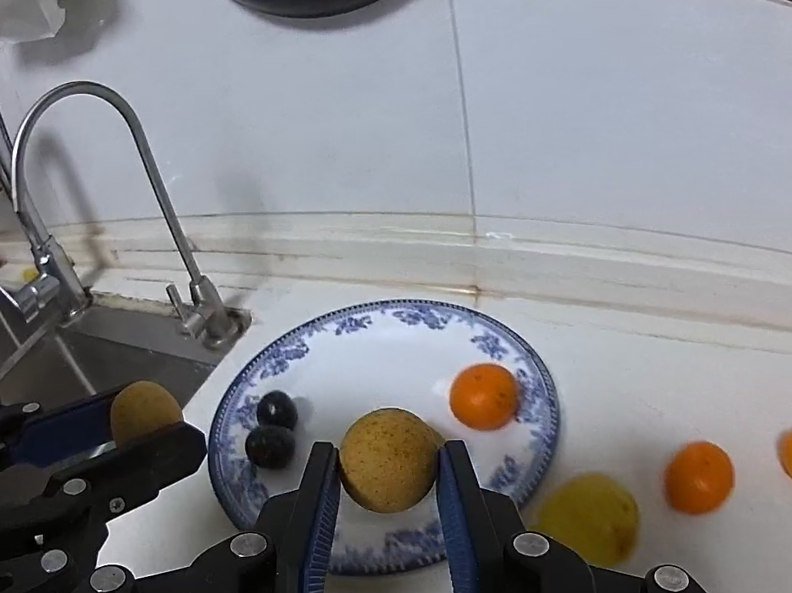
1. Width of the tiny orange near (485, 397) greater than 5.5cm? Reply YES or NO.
NO
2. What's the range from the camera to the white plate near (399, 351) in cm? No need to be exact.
33cm
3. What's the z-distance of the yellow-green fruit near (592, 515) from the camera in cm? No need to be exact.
18cm
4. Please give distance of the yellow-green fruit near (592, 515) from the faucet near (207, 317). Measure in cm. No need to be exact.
34cm
